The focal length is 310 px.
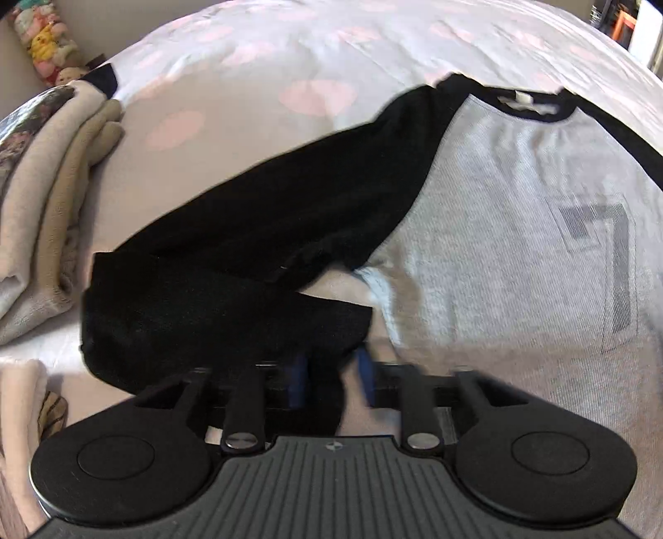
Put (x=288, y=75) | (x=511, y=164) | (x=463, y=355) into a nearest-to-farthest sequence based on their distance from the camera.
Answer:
(x=463, y=355)
(x=511, y=164)
(x=288, y=75)

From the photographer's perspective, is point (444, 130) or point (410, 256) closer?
point (410, 256)

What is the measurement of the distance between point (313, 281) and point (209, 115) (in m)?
0.22

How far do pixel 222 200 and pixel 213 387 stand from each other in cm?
15.5

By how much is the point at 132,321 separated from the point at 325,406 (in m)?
0.14

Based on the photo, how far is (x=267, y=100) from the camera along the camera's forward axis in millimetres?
266

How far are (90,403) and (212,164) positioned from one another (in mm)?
214

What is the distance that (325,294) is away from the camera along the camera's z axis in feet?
0.58

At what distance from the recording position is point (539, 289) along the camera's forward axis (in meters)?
0.16

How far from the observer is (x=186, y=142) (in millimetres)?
254

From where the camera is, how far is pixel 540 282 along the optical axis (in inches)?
6.42

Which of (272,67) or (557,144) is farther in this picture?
(272,67)

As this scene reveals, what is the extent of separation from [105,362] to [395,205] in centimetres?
22.2

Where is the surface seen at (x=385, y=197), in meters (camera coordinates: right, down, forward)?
(0.033, -0.051, 0.192)

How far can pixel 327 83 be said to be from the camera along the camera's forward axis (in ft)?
0.89

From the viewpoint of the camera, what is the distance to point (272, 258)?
0.18m

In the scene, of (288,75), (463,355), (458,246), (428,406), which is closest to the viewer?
(428,406)

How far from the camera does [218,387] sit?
8.7 centimetres

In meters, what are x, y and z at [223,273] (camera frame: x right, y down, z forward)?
(-0.066, -0.003, 0.180)

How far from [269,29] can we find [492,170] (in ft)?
1.40

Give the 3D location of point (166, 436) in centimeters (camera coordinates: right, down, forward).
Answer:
(-3.8, 3.6, 5.6)

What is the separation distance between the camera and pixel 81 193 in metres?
0.22

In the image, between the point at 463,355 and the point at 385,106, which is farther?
the point at 385,106
